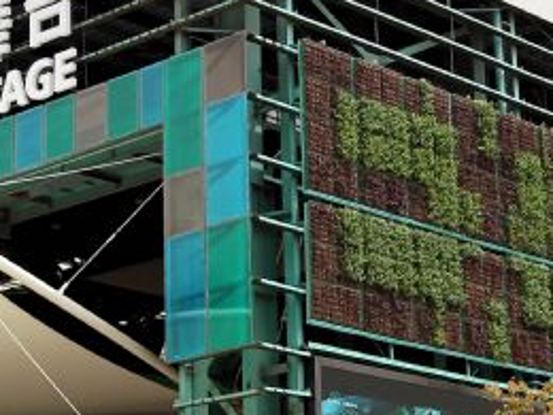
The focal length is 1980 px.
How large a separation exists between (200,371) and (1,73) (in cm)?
879

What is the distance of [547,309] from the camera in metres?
37.8

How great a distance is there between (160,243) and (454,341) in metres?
10.1

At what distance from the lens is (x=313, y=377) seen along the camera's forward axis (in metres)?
32.7

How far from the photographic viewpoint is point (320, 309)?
3304cm

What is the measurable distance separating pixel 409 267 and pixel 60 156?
6.71 m

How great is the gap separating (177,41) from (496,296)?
7.59 metres

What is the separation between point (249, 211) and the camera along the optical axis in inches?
1291

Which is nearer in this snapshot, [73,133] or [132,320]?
[73,133]

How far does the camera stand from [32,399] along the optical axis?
36862mm

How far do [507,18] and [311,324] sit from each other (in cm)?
1001

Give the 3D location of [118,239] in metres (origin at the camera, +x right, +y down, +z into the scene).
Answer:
(-3.51, 0.71, 43.90)

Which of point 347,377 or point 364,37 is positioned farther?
point 364,37

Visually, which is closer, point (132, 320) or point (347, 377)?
point (347, 377)

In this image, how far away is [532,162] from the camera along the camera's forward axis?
3854 cm

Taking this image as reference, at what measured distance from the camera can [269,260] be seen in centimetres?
3327

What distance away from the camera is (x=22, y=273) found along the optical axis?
31.8 m

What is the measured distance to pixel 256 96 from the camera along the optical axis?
33.5m

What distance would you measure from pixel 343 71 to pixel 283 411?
619 cm

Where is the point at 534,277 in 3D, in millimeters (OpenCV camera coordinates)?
(4902, 1331, 37693)

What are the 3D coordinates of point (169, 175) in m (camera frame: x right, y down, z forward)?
(-1.85, -0.55, 34.19)
